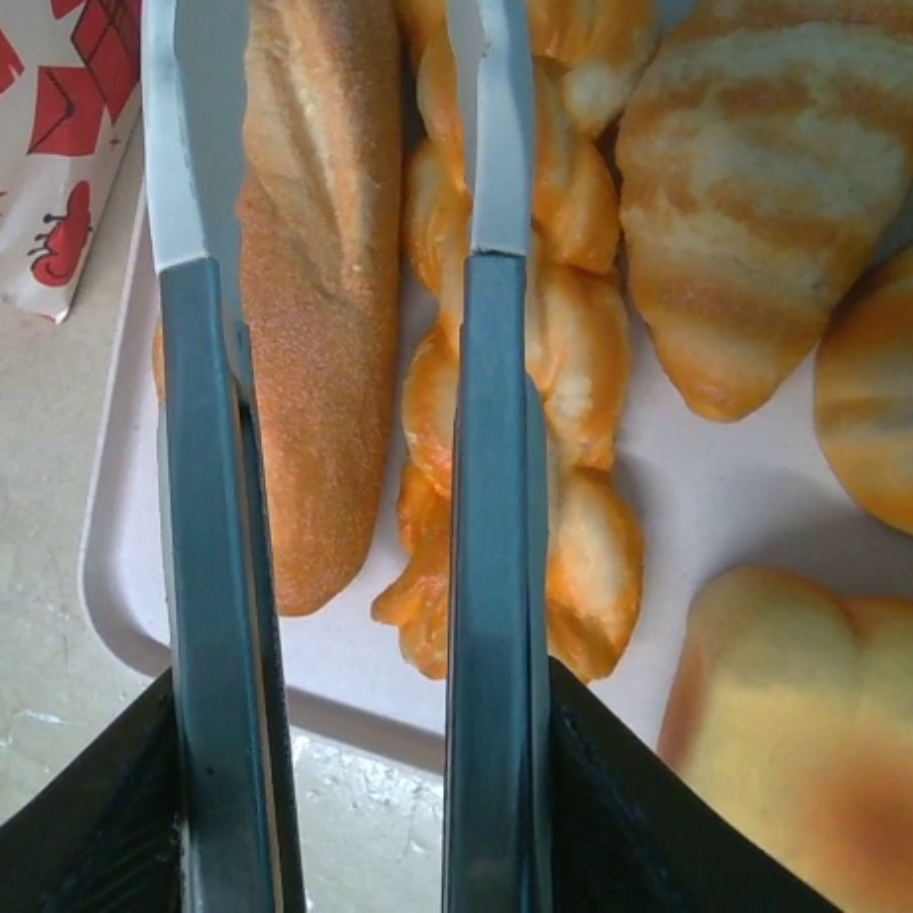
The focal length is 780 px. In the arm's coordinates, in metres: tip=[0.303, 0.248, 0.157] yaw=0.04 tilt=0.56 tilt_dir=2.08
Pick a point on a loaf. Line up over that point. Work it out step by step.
Loaf: pixel (315, 260)
Going straight down, the gripper lands at: (364, 697)
Gap right in the image: about -0.041 m
Gap up in the image: about 0.079 m
Image right, in the arm's axes = (cos(yaw), sin(yaw)) = (cos(0.04), sin(0.04)) = (0.999, 0.040)
Image up, in the arm's axes = (-sin(yaw), cos(yaw)) = (-0.040, 0.999)
Move = gap right * image right + gap up * image up = -0.041 * (0.999, 0.040) + 0.079 * (-0.040, 0.999) = (-0.044, 0.077) m
Target = tip + move = (0.303, 0.248) + (-0.044, 0.077) = (0.259, 0.325) m
Length of the move = sqrt((-0.044)^2 + 0.077^2) = 0.089 m
Lined up before moving (within 0.02 m)? 0.089 >= 0.02, so no
